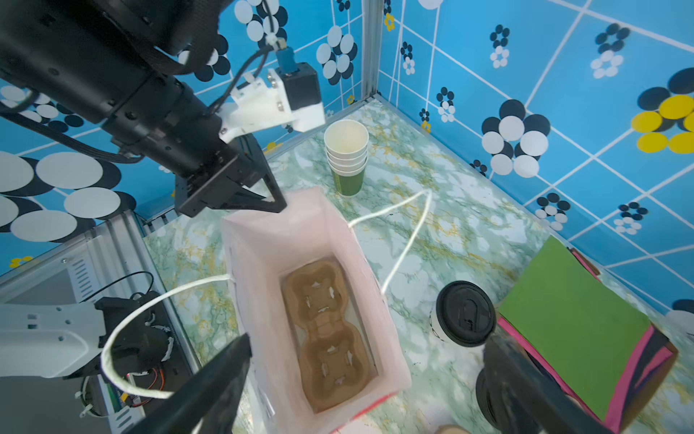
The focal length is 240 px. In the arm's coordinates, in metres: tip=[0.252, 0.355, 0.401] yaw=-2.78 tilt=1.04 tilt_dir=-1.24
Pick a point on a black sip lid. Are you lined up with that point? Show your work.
Black sip lid: at (466, 314)
Spot straight below the gripper: (351, 368)
Offset right in the picture: about 0.166 m
Offset up in the picture: about 0.063 m
Picture right, in the arm's axes = (cos(yaw), sin(yaw)) = (cos(-2.78), sin(-2.78)) = (-0.935, -0.354)
Picture up, in the arm's axes = (-sin(yaw), cos(yaw)) = (0.354, -0.935)
Move = offset right * picture right + offset up * picture up = 0.166 * (-0.935, -0.354) + 0.063 * (0.354, -0.935) = (-0.133, -0.118) m
Goal = tip + move = (0.252, 0.355) + (-0.133, -0.118) = (0.119, 0.237) m
Length of the move = sqrt((-0.133)^2 + (-0.118)^2) = 0.178 m
Lined up (within 0.02 m)? 0.178 >= 0.02, so no
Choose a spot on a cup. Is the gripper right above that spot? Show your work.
Cup: at (345, 136)
Spot straight below the gripper: (351, 368)
Offset right in the picture: about -0.023 m
Offset up in the picture: about 0.378 m
Picture right, in the arm's axes = (cos(yaw), sin(yaw)) = (cos(-2.78), sin(-2.78)) = (-0.935, -0.354)
Picture up, in the arm's axes = (-sin(yaw), cos(yaw)) = (0.354, -0.935)
Move = offset right * picture right + offset up * picture up = -0.023 * (-0.935, -0.354) + 0.378 * (0.354, -0.935) = (0.155, -0.345) m
Goal = tip + move = (0.252, 0.355) + (0.155, -0.345) = (0.407, 0.010) m
Length of the move = sqrt(0.155^2 + (-0.345)^2) = 0.378 m
Lined up (within 0.02 m)? 0.378 >= 0.02, so no
